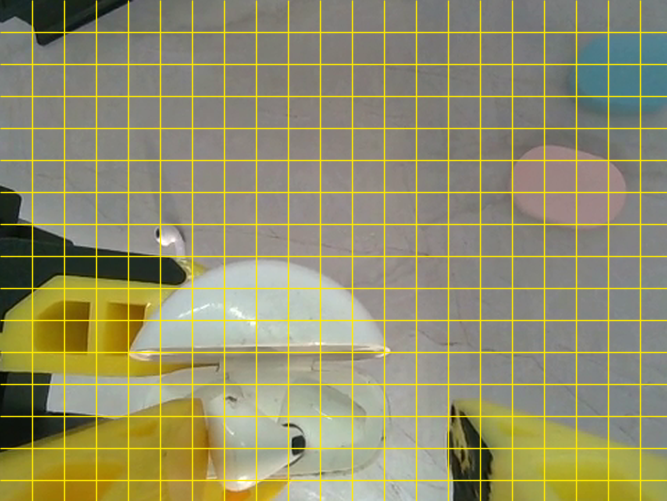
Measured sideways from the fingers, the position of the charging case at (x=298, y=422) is 5 mm left.
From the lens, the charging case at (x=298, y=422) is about 102 mm away.
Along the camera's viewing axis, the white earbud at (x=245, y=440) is 100 mm out.
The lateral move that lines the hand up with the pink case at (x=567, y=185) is 132 mm right.
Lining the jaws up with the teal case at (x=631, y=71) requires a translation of 166 mm right and 16 mm up.
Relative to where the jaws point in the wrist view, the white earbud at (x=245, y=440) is 8 mm down.
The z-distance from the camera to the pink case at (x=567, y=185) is 295 mm.
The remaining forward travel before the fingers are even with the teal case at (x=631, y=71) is 231 mm.
